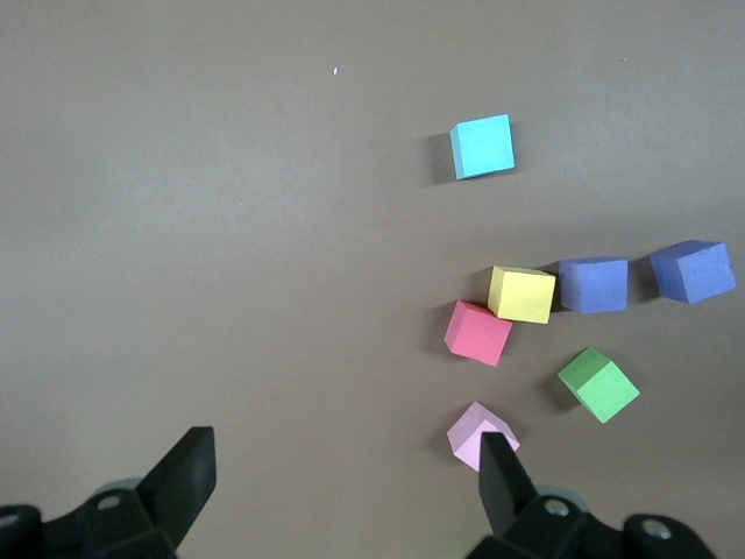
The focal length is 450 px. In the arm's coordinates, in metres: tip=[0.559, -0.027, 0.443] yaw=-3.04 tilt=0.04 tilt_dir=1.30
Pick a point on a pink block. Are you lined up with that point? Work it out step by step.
Pink block: pixel (477, 334)
Going straight down, the gripper lands at: (374, 287)
Offset right in the image ~ 0.128 m
Offset up in the image ~ -0.053 m
Image right, in the arm's axes = (cos(yaw), sin(yaw)) = (cos(-3.04), sin(-3.04)) = (-0.995, -0.101)
Image up, in the arm's axes = (-sin(yaw), cos(yaw)) = (0.101, -0.995)
Move = offset right * image right + offset up * image up = 0.128 * (-0.995, -0.101) + (-0.053) * (0.101, -0.995) = (-0.133, 0.040) m
Target = tip + move = (0.559, -0.027) + (-0.133, 0.040) = (0.426, 0.013) m
Length of the move = sqrt((-0.133)**2 + 0.040**2) = 0.139 m
Lined up (within 0.02 m)? 0.139 >= 0.02, so no
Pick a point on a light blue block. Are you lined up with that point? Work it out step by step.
Light blue block: pixel (482, 142)
Going straight down, the gripper lands at: (374, 287)
Offset right in the image ~ 0.130 m
Offset up in the image ~ 0.177 m
Image right, in the arm's axes = (cos(yaw), sin(yaw)) = (cos(-3.04), sin(-3.04)) = (-0.995, -0.101)
Image up, in the arm's axes = (-sin(yaw), cos(yaw)) = (0.101, -0.995)
Move = offset right * image right + offset up * image up = 0.130 * (-0.995, -0.101) + 0.177 * (0.101, -0.995) = (-0.111, -0.189) m
Target = tip + move = (0.559, -0.027) + (-0.111, -0.189) = (0.448, -0.216) m
Length of the move = sqrt((-0.111)**2 + (-0.189)**2) = 0.219 m
Lined up (within 0.02 m)? 0.219 >= 0.02, so no
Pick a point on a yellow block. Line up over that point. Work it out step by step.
Yellow block: pixel (520, 294)
Going straight down, the gripper lands at: (374, 287)
Offset right in the image ~ 0.181 m
Offset up in the image ~ -0.002 m
Image right, in the arm's axes = (cos(yaw), sin(yaw)) = (cos(-3.04), sin(-3.04)) = (-0.995, -0.101)
Image up, in the arm's axes = (-sin(yaw), cos(yaw)) = (0.101, -0.995)
Move = offset right * image right + offset up * image up = 0.181 * (-0.995, -0.101) + (-0.002) * (0.101, -0.995) = (-0.180, -0.016) m
Target = tip + move = (0.559, -0.027) + (-0.180, -0.016) = (0.379, -0.043) m
Length of the move = sqrt((-0.180)**2 + (-0.016)**2) = 0.181 m
Lined up before the move (within 0.02 m)? 0.181 >= 0.02, so no
